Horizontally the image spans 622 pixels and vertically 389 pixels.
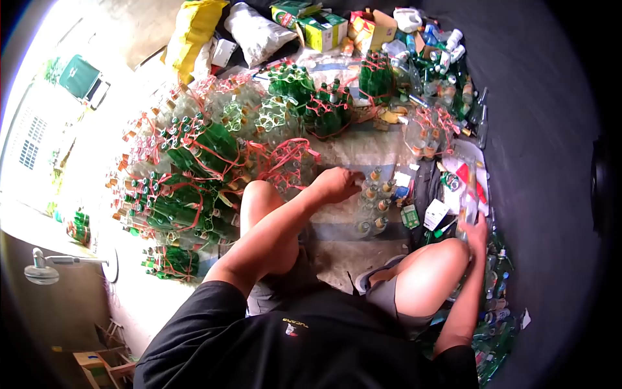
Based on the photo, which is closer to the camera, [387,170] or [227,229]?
[227,229]

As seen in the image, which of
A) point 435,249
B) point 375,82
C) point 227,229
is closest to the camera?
point 435,249

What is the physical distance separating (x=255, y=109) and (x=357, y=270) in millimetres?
1028

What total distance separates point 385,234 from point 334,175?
55.0 cm

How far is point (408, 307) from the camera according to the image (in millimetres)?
348

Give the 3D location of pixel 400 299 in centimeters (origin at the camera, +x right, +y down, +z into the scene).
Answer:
(23.2, 26.7, 37.6)

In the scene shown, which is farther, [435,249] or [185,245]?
[185,245]

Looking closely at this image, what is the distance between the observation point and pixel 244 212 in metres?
0.467

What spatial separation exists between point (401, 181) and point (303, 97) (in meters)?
0.675

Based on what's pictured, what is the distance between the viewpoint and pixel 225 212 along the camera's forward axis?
2.817 ft

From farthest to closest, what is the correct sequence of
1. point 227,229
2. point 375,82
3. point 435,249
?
point 375,82
point 227,229
point 435,249

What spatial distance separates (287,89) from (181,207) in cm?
77.7

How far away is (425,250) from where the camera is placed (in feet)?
1.436

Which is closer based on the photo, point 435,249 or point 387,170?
point 435,249

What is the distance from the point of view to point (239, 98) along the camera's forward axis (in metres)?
1.063

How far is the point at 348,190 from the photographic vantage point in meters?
0.473

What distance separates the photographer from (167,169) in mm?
656

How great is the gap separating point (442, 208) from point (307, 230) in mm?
673

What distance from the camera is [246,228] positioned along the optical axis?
0.455 m

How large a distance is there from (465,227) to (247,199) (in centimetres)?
64.9

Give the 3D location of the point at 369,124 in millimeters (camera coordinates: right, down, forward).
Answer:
(366, -336, 1006)

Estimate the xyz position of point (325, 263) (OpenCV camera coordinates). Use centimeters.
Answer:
(10.4, 34.5, 84.2)

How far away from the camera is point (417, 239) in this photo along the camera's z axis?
2.662 ft
